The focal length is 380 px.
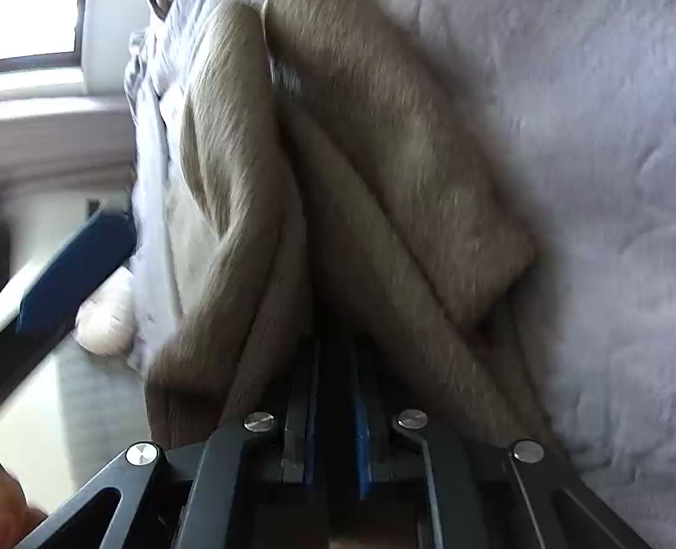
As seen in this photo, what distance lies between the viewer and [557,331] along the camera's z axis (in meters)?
0.077

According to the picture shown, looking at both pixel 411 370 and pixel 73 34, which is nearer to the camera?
pixel 411 370

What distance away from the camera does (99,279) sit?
10.3 cm

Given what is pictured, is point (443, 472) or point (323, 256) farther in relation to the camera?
point (323, 256)

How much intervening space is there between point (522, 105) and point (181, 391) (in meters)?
0.108

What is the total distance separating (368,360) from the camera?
0.309ft

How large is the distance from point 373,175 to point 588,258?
6.1cm

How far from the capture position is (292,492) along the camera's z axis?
6.3 centimetres

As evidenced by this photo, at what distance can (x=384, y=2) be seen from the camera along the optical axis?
10.1 cm

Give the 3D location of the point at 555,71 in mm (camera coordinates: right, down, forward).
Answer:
(47, -42, 63)

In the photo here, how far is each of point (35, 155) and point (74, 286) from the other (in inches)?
91.79

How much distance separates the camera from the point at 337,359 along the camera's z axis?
0.101 meters

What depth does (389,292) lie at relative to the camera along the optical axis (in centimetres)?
9.5

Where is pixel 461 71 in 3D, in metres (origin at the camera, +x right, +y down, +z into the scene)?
(0.034, -0.054, 0.088)

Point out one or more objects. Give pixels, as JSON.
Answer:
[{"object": "lilac blanket", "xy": [647, 137]}]

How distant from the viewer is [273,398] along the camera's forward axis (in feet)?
0.291

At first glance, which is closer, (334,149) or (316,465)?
(316,465)
